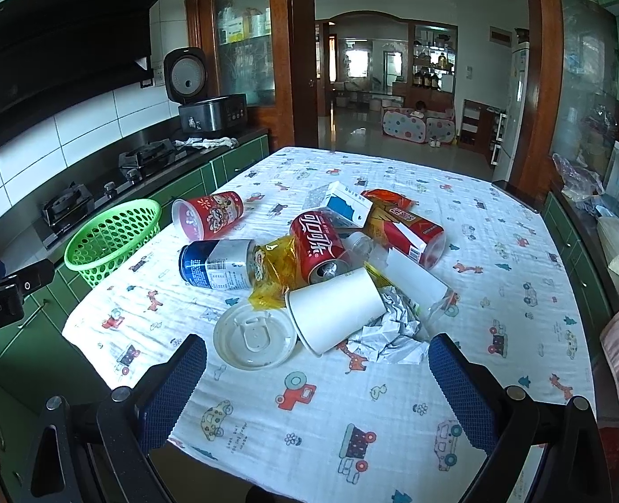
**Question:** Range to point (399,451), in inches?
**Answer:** About 7.5 inches

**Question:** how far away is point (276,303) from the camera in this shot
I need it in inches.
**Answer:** About 11.8 inches

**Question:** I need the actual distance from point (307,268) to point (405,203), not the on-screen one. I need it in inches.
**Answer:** About 10.7 inches

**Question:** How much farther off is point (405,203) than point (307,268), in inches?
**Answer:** About 6.5 inches

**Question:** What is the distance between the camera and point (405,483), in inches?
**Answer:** About 6.5 inches

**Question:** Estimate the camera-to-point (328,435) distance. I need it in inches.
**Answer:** About 8.3 inches

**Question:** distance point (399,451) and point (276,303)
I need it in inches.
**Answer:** About 8.0 inches

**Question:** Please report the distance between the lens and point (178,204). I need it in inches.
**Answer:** About 17.0 inches

